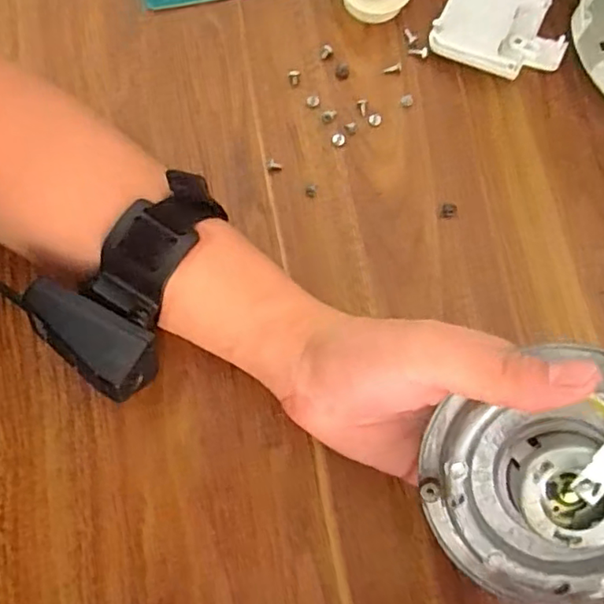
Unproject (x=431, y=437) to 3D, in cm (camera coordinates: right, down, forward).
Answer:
(5.6, 5.8, 25.5)

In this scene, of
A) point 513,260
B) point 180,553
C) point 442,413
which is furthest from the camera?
point 513,260

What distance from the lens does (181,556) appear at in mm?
298

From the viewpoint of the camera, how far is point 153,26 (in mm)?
387

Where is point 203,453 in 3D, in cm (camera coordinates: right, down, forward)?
(-5.3, 8.1, 31.3)

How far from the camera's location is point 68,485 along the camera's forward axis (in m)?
0.305

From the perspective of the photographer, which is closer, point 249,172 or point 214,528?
point 214,528

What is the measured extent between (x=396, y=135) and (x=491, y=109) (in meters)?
0.064

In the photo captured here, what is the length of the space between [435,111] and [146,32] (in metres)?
0.193

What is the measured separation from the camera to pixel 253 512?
0.306 m

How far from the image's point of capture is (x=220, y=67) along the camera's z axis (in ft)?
1.239

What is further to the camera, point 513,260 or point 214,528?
point 513,260

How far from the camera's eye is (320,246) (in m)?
0.350

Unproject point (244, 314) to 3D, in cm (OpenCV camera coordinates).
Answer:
(-2.7, 0.6, 27.2)

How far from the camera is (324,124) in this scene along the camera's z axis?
37.3cm

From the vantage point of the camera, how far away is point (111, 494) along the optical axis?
0.305 meters

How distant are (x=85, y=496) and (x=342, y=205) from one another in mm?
216

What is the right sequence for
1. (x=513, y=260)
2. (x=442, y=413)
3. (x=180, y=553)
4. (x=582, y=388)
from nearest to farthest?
(x=582, y=388), (x=442, y=413), (x=180, y=553), (x=513, y=260)

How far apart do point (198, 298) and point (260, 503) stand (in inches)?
4.53

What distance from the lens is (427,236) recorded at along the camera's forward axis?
352 millimetres

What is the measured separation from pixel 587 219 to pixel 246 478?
0.254 m

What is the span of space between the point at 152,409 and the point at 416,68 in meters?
0.267

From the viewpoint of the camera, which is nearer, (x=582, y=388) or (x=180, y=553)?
(x=582, y=388)
